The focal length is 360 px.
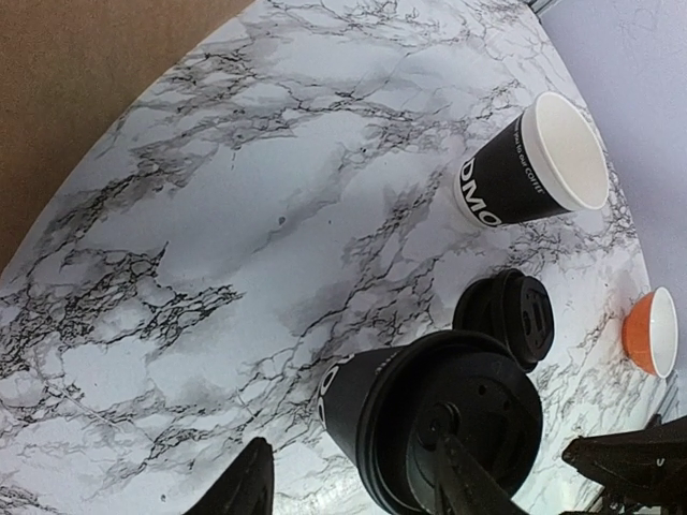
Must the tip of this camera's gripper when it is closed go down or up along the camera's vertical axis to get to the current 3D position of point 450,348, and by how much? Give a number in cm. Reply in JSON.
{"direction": "up", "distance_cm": 2.0}

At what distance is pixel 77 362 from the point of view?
172 millimetres

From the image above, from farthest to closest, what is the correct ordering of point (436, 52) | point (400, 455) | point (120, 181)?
point (436, 52) > point (120, 181) > point (400, 455)

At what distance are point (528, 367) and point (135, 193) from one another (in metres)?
0.314

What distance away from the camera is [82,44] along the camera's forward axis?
0.400 ft

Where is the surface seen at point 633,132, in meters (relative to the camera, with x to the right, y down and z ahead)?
(0.461, -0.215, 0.437)

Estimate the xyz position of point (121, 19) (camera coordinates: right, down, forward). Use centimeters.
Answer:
(-12.1, -13.0, 13.6)

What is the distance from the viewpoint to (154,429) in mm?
183

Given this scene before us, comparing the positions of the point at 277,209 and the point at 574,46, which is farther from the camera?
the point at 574,46

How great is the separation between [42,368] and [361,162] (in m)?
0.266

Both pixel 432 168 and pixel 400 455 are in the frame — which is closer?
pixel 400 455

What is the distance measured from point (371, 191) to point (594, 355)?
0.320 meters

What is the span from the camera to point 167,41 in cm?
19.3

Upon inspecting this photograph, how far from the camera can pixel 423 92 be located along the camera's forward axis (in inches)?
12.20

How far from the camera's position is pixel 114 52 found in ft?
0.495

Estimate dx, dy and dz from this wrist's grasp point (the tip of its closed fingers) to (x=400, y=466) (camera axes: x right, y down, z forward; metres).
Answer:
(0.017, 0.018, 0.021)

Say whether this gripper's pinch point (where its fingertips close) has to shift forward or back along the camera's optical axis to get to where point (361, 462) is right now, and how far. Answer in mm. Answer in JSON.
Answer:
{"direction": "forward", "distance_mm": 28}

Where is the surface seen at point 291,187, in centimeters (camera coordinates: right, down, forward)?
(-4.0, -5.3, 24.5)

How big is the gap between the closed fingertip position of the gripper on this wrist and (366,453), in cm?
3.2

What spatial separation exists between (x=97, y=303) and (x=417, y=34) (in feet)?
1.235

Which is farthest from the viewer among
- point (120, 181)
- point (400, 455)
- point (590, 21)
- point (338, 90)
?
point (590, 21)

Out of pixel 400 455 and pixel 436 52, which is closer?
pixel 400 455

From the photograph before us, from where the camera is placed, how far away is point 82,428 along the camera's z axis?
0.165 m

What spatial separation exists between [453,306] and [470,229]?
7.0cm

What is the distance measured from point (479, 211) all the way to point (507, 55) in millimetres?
270

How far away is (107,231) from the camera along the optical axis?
0.633ft

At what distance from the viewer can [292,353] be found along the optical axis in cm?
22.5
